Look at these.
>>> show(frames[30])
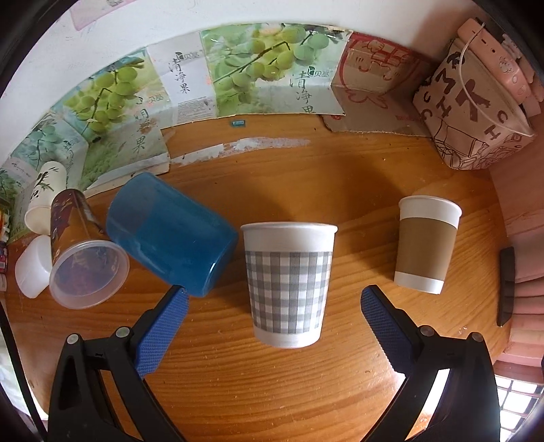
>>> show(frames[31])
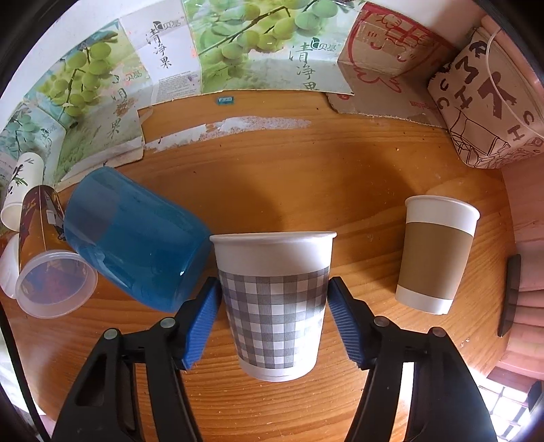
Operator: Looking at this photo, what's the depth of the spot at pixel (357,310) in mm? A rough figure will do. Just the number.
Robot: 84
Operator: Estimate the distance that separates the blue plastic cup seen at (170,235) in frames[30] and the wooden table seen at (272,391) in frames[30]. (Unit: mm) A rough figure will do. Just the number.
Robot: 176
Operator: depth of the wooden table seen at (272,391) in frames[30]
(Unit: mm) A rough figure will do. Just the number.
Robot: 161
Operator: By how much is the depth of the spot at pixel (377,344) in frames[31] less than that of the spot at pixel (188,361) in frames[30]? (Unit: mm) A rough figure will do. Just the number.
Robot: 99
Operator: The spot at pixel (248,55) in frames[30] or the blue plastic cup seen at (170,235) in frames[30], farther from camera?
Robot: spot at pixel (248,55) in frames[30]
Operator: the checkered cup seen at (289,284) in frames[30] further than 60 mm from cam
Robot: yes
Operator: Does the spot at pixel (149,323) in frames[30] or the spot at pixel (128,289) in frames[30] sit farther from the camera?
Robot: spot at pixel (128,289) in frames[30]
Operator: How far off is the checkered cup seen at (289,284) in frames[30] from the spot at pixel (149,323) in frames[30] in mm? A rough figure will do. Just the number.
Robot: 85
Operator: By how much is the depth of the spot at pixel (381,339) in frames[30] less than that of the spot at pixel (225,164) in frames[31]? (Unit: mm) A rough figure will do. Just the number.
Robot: 86
